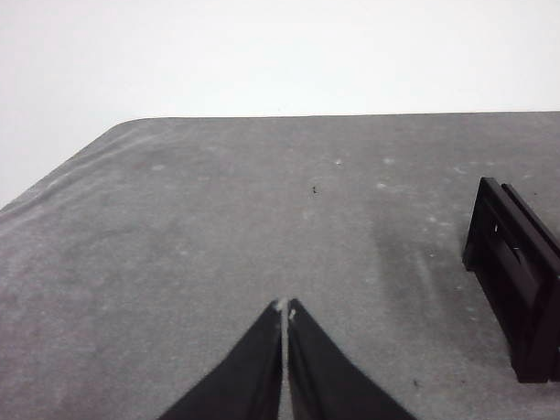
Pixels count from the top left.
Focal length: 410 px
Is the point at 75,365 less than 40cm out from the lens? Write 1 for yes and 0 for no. 1
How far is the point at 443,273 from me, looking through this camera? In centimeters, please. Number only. 33.7
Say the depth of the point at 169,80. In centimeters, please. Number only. 70.5
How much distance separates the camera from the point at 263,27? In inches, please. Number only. 25.9
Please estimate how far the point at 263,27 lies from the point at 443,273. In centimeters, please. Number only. 49.3
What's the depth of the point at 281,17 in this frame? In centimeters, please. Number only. 65.0
